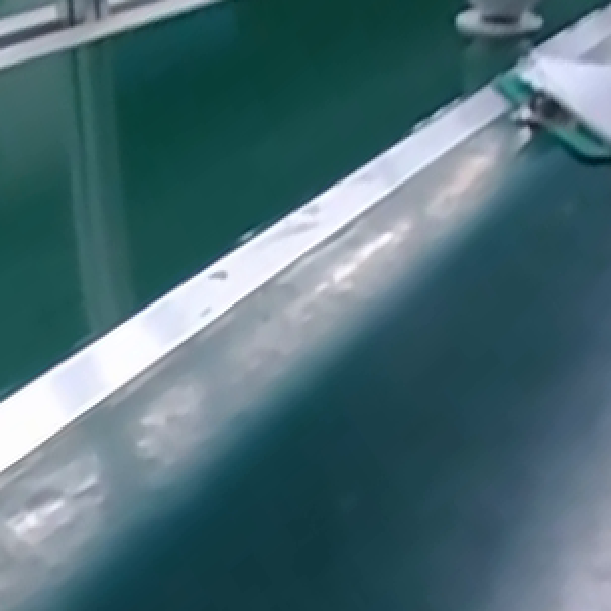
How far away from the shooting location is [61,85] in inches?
49.71

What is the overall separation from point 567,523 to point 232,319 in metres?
0.22

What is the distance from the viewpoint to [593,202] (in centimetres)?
80.4

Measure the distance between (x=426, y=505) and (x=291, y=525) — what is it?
0.187 ft

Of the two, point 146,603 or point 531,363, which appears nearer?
point 146,603

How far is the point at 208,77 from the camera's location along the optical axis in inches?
58.66

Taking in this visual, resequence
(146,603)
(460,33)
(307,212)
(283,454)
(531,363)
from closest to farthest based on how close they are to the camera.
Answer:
(146,603), (283,454), (531,363), (307,212), (460,33)

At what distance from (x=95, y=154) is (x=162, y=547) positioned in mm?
893

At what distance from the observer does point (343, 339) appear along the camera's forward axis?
1.983 ft

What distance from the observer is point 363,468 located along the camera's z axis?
1.640ft

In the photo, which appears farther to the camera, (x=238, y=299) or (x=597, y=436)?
(x=238, y=299)

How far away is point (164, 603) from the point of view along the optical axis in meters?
0.44

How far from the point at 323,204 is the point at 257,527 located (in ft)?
1.12

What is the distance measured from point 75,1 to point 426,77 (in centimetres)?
36.5

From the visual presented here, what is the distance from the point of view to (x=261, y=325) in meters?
0.62

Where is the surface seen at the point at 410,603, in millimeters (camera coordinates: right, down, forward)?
(39, 111, 434)

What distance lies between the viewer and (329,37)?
1.40m

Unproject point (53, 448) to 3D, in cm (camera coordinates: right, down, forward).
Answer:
(-11.0, 6.3, 51.9)

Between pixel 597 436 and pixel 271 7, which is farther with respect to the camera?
pixel 271 7

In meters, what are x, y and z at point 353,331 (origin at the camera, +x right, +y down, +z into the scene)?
(0.025, 0.014, 0.613)

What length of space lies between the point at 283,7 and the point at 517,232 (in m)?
0.80

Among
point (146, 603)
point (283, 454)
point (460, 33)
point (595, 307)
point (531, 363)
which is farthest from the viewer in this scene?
point (460, 33)

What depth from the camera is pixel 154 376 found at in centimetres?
57.1
